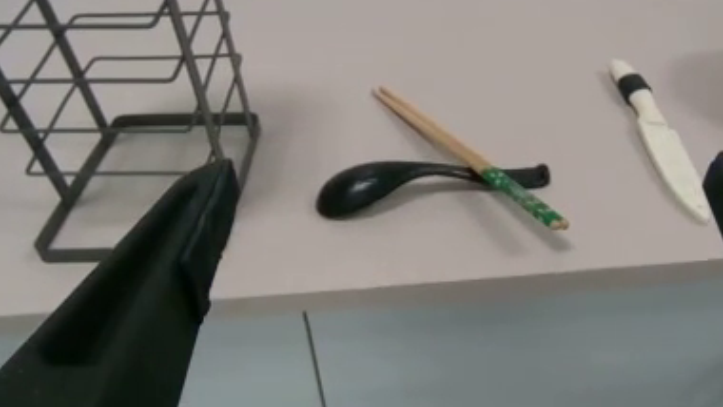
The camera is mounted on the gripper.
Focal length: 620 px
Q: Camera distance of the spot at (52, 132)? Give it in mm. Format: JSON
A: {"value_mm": 515}
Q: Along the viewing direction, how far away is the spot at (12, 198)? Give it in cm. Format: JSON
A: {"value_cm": 47.3}
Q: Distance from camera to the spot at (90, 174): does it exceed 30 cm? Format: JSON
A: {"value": true}
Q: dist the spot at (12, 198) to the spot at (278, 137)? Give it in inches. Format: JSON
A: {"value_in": 7.5}
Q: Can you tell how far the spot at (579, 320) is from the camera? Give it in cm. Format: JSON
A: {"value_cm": 42.1}
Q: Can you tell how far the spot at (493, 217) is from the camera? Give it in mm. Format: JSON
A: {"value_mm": 414}
